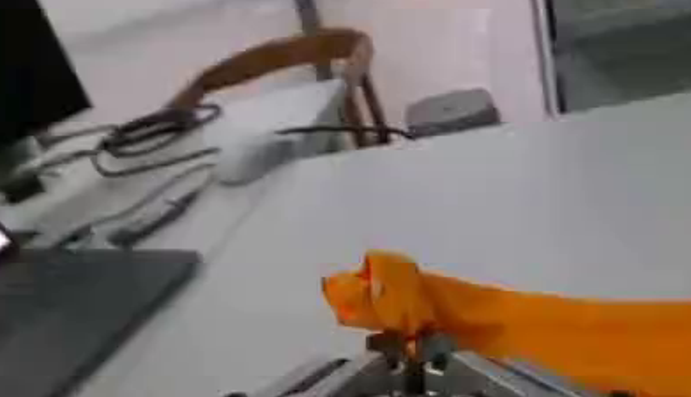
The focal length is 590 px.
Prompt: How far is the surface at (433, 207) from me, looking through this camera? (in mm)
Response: 483 mm

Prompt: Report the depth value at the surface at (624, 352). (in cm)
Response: 25.0 cm

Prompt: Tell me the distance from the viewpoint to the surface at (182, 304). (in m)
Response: 0.456 m

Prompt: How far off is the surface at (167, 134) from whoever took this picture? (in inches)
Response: 37.9 in

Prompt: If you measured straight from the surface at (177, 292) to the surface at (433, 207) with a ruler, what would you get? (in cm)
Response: 22.0 cm

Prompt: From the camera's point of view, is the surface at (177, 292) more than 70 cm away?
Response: No

